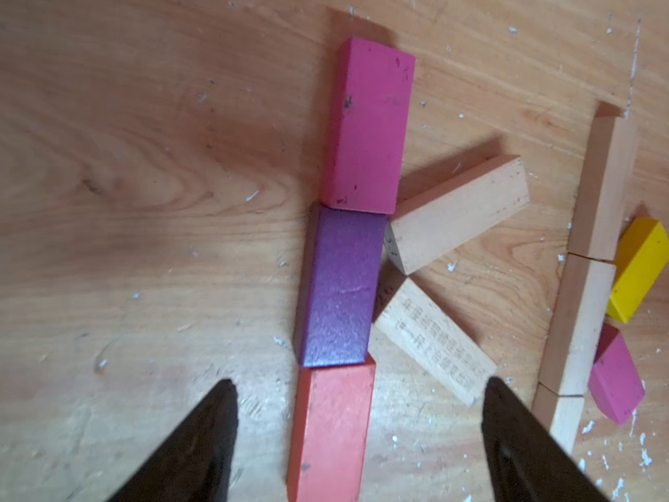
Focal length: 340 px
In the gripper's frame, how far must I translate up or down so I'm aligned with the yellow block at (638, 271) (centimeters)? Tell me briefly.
You'd move 4.6 centimeters down.
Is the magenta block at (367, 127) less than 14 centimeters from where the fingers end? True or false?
true
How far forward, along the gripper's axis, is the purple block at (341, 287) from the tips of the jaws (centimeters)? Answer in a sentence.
Depth-wise, along the approach, the purple block at (341, 287) lies in front of the fingers by 4.6 centimeters.
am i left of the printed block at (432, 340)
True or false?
true
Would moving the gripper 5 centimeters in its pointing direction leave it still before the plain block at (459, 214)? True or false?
true
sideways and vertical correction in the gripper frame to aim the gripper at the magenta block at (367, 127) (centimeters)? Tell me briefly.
It's 0.3 centimeters right and 5.1 centimeters up.
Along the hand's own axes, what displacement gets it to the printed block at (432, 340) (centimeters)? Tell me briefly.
Shift 3.3 centimeters right, 3.5 centimeters down and 5.1 centimeters forward.
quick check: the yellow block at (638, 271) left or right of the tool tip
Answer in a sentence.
From the hand's current position, the yellow block at (638, 271) is to the right.
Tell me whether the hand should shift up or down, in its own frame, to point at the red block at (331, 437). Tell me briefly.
The gripper should go down.
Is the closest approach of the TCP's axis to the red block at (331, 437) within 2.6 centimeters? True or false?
false
